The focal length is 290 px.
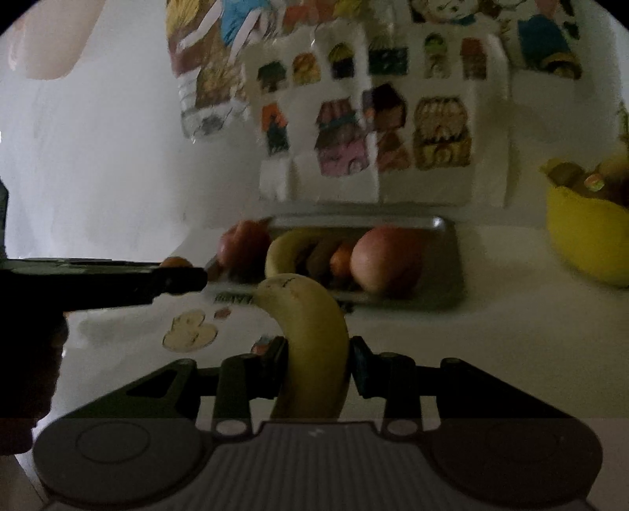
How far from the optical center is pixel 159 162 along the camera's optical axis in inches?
19.54

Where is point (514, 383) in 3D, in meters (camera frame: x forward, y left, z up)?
(0.162, -0.140, -0.080)

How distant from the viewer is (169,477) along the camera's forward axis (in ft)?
0.12

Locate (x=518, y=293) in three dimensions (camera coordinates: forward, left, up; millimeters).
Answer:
(240, -200, -22)

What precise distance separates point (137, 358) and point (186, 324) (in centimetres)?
6.7

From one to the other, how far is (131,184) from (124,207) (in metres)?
0.08

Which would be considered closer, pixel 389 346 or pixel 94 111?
pixel 389 346

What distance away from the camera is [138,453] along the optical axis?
0.129 ft

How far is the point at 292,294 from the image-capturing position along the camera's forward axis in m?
0.15

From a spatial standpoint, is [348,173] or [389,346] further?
[348,173]

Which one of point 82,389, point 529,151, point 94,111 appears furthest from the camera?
point 94,111

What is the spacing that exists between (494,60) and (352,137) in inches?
9.37

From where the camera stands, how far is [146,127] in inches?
18.11

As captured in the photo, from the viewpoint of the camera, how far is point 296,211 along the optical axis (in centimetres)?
46.5

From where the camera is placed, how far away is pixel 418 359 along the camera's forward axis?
204mm

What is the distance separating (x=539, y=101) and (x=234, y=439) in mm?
468

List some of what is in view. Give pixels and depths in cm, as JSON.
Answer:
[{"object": "banana", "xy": [311, 342], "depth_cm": 12.8}, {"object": "counter", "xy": [491, 354], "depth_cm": 19.0}]

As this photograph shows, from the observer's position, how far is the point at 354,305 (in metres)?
0.27
